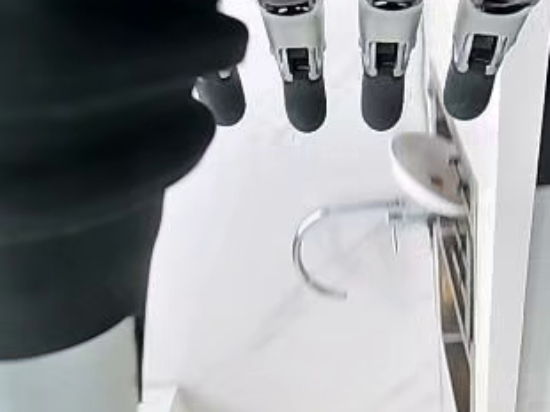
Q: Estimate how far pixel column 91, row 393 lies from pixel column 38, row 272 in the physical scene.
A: I'd say 2.0 cm.
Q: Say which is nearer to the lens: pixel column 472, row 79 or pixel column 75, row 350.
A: Pixel column 75, row 350, I think.
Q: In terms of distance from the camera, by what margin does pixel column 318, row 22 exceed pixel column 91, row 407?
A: The gap is 8.1 cm.
